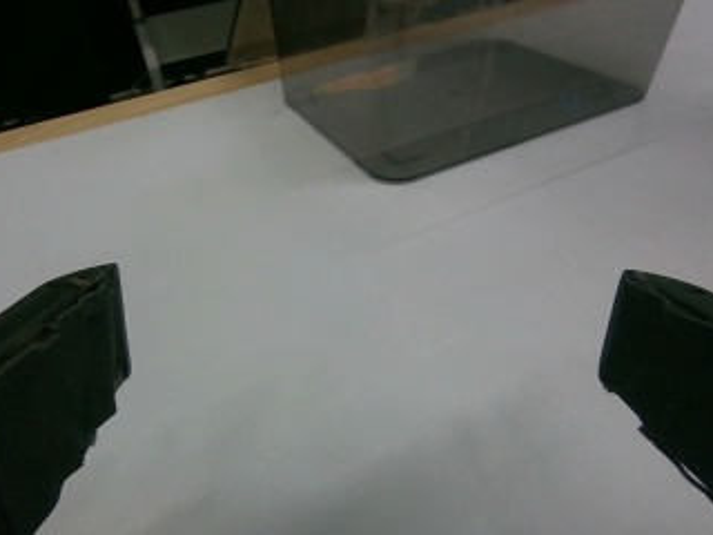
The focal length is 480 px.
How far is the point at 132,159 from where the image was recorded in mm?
316

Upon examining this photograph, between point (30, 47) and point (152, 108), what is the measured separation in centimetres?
130.6

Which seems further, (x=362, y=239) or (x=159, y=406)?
(x=362, y=239)

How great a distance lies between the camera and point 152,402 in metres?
0.176

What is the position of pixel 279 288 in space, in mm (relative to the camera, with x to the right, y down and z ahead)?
(-36, 10, 221)

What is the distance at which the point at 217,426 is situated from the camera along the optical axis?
0.169m

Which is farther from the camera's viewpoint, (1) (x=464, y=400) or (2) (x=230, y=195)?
(2) (x=230, y=195)

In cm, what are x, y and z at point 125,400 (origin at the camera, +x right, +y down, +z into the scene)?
(-8.8, 5.1, 17.7)

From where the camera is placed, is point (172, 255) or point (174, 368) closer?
point (174, 368)

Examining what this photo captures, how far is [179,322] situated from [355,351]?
79mm

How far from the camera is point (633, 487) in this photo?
0.155 meters

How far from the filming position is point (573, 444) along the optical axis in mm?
165

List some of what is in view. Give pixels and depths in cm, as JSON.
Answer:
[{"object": "bin", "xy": [471, 101], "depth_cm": 26.9}]

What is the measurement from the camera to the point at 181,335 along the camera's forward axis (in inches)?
7.88

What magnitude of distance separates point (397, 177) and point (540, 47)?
103 millimetres

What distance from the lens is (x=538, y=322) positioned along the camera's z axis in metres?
0.204

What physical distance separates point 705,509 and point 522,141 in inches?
8.60

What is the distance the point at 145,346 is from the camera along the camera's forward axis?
0.644ft
